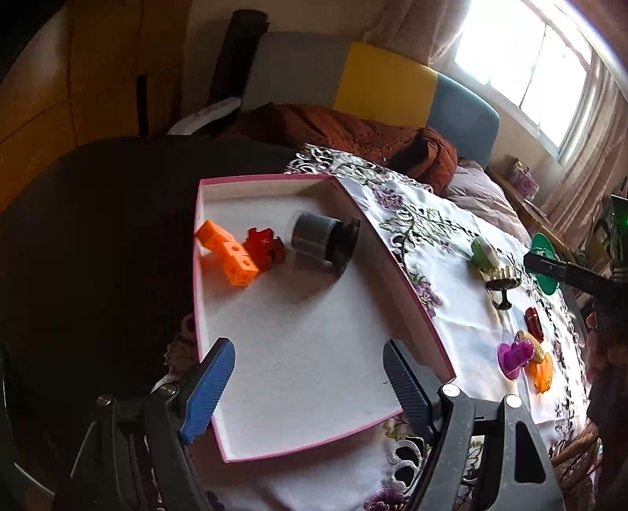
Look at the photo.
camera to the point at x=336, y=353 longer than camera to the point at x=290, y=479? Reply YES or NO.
YES.

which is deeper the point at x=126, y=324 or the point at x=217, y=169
The point at x=217, y=169.

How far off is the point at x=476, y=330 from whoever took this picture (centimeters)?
Around 24.8 centimeters.

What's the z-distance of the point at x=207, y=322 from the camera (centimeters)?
Around 18.9 centimeters.

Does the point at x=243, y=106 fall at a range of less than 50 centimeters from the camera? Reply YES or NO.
NO.

